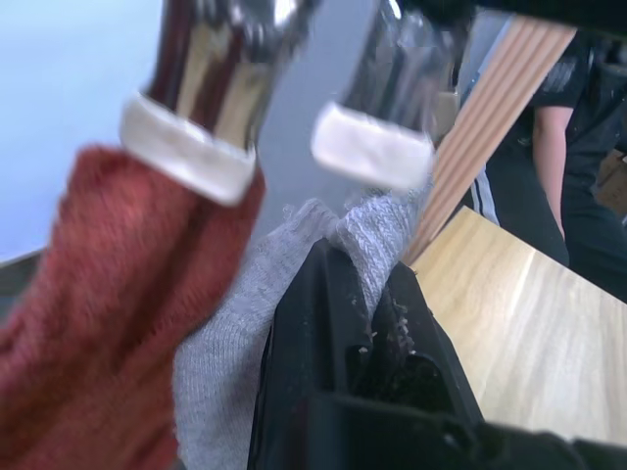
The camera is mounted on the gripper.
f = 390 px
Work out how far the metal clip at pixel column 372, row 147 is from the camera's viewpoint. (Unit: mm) 63 millimeters.
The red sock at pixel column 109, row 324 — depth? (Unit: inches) 2.6 inches.
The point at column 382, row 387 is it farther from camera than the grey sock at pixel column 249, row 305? No.
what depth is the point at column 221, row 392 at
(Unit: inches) 3.2 inches.
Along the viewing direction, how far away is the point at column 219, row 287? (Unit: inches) 3.1 inches.
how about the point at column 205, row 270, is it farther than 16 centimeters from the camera No.
